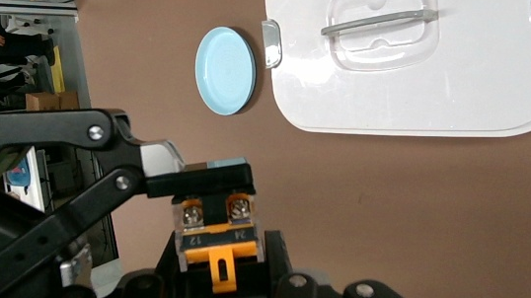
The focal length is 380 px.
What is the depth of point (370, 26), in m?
0.41
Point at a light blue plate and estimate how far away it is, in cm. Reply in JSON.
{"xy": [225, 62], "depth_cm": 79.4}
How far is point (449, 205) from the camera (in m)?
0.52
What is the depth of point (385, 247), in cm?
59.8
